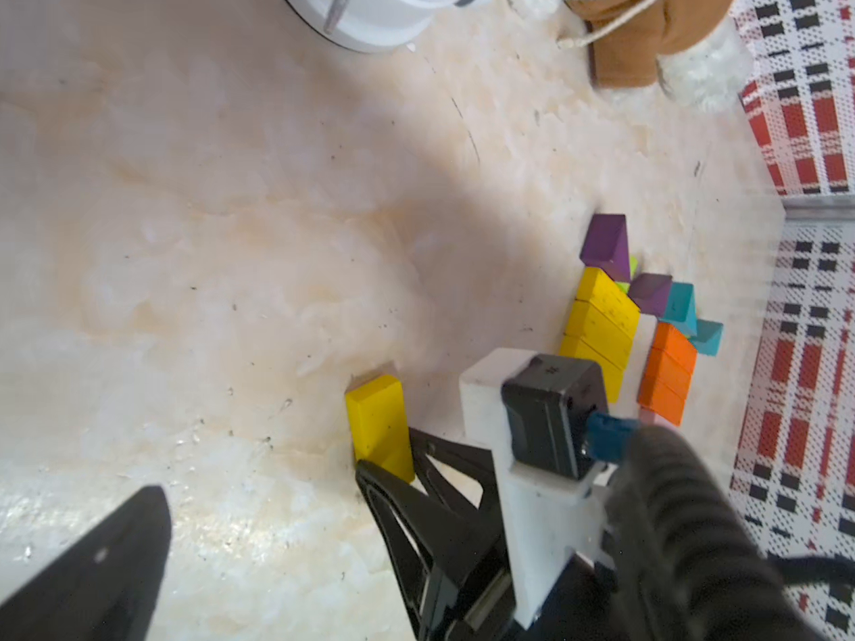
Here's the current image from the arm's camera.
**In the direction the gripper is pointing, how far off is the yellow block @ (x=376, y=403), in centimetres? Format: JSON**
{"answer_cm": 13.0}

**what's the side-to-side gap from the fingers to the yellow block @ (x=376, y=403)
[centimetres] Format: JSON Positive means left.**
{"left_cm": 0.7}

